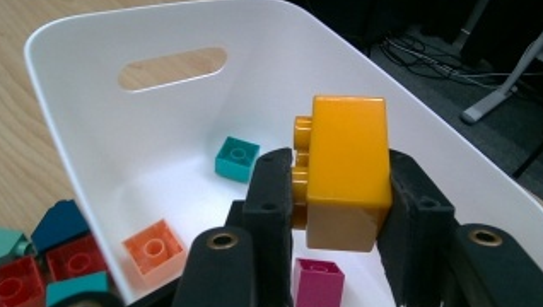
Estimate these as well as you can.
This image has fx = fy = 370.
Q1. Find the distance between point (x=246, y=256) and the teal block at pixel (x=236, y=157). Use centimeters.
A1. Roughly 27 cm in a straight line.

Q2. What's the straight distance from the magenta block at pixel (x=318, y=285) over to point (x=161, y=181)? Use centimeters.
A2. Just about 16 cm.

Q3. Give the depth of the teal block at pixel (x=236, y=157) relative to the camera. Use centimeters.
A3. Close to 33 cm.

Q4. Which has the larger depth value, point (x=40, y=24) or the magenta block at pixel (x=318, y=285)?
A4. Point (x=40, y=24).

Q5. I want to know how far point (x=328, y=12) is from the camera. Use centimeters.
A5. About 163 cm.

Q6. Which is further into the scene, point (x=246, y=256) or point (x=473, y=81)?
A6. My answer is point (x=473, y=81).

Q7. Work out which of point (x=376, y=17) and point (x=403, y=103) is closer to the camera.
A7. I'd say point (x=403, y=103).

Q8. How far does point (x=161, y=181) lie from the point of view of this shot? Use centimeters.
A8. Roughly 32 cm.

